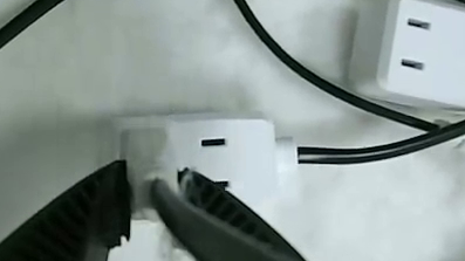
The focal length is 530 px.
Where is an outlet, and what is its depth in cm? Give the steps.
Pixel: (422, 54)
Edges: (434, 106), (451, 6)
Size in the image = sqrt((451 - 434)^2 + (106 - 6)^2) = 101 px
Physical size: about 2.8 cm
Distance = focal length * physical size / size in the image = 530 * 2.8 / 101 = 14.7 cm
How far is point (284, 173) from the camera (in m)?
0.16
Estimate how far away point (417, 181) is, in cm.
16.7
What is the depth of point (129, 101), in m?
0.16
